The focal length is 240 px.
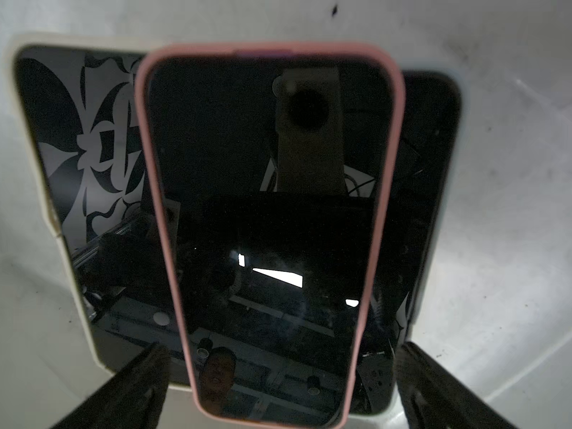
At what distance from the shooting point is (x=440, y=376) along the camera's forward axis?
7.1cm

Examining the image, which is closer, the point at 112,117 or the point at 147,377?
the point at 147,377

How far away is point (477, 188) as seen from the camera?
0.10 meters

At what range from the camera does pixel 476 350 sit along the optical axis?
0.435 feet

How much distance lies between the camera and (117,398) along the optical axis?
6.6 cm

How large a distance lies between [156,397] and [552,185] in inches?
6.71

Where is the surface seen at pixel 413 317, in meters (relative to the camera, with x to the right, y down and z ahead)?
(0.070, 0.053, 0.131)

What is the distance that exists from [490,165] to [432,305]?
72 mm

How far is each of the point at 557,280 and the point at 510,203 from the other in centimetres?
4.5

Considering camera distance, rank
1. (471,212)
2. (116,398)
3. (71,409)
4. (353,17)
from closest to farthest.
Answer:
(116,398)
(353,17)
(471,212)
(71,409)

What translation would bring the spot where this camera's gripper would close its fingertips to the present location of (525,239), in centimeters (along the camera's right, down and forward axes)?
(10.6, -4.0, 1.2)

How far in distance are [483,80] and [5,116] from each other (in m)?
0.20

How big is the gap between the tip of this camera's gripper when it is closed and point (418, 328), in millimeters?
84

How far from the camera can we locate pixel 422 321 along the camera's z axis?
0.13 metres

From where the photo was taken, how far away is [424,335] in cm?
13.6

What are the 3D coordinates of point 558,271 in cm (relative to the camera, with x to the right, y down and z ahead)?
(12.6, 2.5, 10.8)

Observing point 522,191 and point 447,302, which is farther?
point 447,302

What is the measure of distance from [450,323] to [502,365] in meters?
0.04

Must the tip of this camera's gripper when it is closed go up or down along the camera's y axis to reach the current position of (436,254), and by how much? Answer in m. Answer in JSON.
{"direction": "up", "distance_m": 0.033}

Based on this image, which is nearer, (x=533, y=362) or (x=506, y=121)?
(x=506, y=121)

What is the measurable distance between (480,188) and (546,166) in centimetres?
2.3

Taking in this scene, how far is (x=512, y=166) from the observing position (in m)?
0.10

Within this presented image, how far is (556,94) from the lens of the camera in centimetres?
8.3

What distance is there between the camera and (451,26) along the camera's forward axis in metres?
0.08

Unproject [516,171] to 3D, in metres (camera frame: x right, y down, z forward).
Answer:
(0.095, -0.017, 0.097)

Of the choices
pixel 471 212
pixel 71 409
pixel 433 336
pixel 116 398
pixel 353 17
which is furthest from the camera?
pixel 71 409

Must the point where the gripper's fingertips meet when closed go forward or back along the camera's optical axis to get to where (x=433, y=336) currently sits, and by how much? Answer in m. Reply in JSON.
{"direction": "forward", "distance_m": 0.040}
